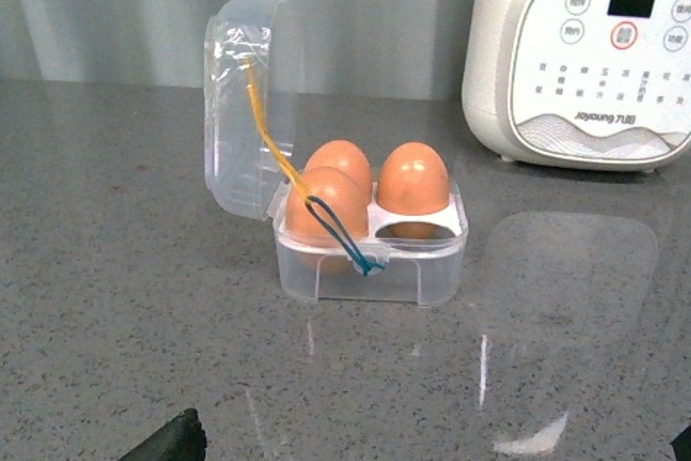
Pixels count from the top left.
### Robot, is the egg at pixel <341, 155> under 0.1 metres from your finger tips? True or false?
False.

